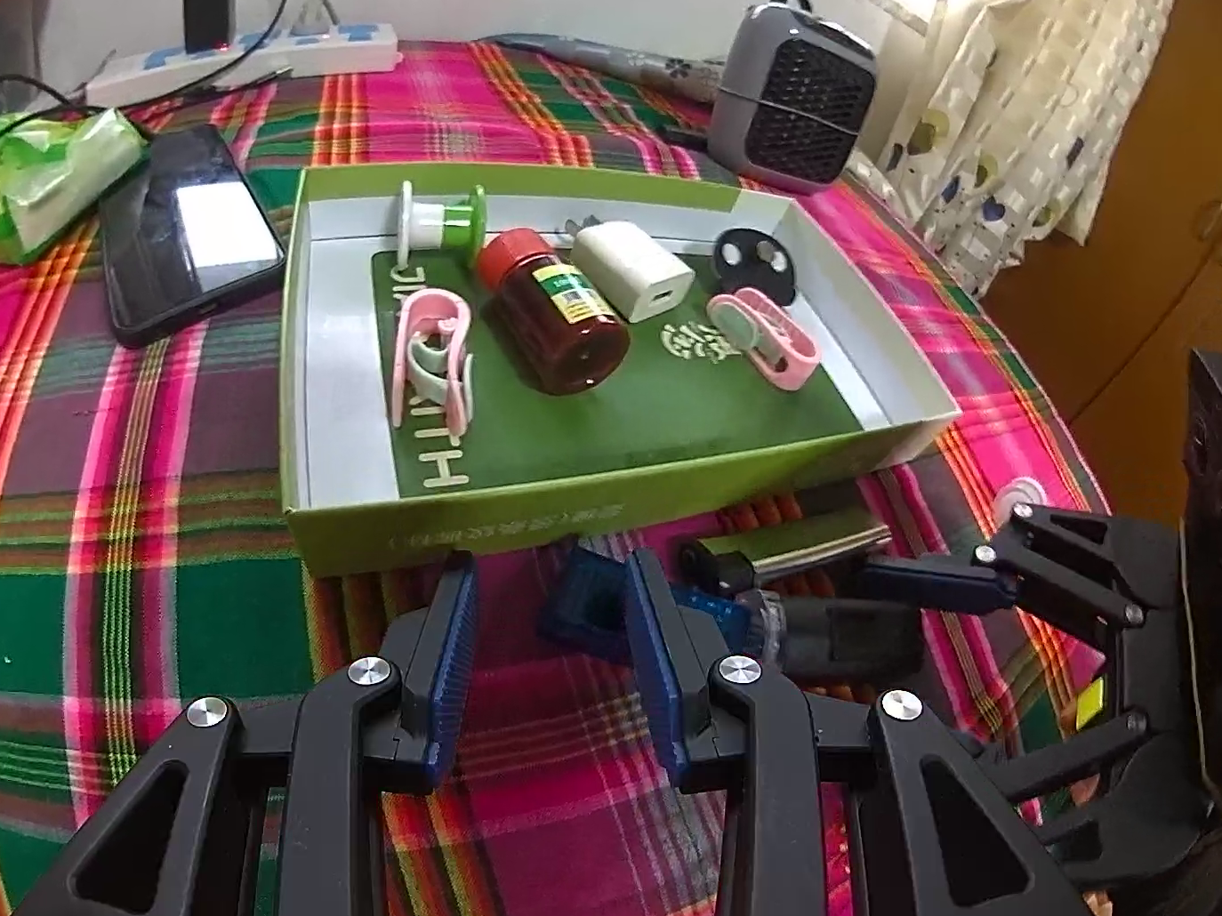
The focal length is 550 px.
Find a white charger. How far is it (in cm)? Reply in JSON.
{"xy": [639, 278], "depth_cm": 19.8}
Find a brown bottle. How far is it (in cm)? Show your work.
Pixel: (571, 339)
Endpoints: (514, 336), (586, 279)
Size in the image = √((586 - 514)² + (336 - 279)²) = 92 px
Physical size ≈ 2.9 cm
Distance from the camera = focal length · physical size / size in the image = 550 · 2.9 / 92 = 17.3 cm
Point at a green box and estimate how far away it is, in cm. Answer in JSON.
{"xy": [684, 431], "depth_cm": 18.3}
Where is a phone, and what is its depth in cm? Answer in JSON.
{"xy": [190, 243], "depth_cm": 17.8}
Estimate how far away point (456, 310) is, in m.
0.170
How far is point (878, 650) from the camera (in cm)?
12.8
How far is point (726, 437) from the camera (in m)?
0.186
